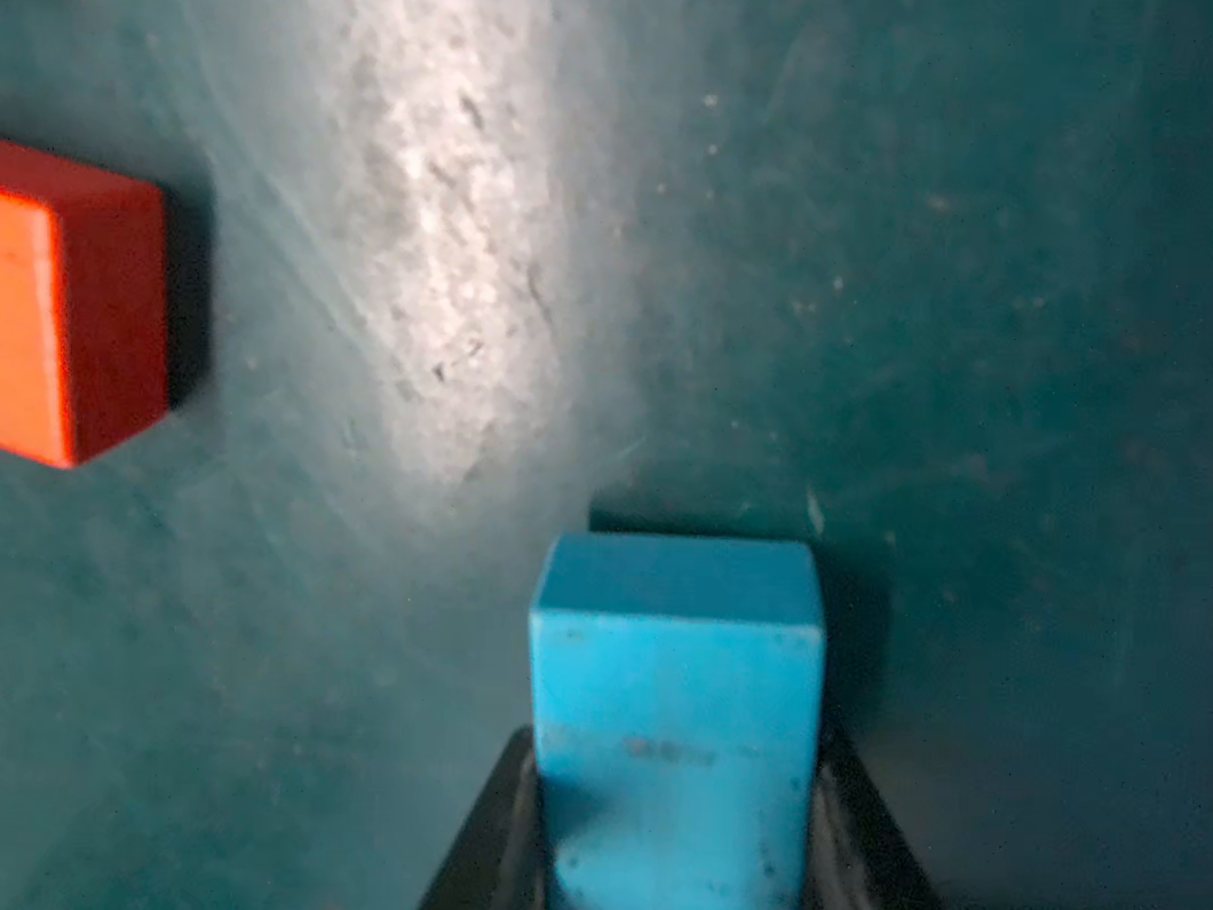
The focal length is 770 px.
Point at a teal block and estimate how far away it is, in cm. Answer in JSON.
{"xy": [676, 628], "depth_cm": 7.5}
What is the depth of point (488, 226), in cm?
8.6
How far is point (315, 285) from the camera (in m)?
0.092
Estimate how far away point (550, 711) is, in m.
0.079
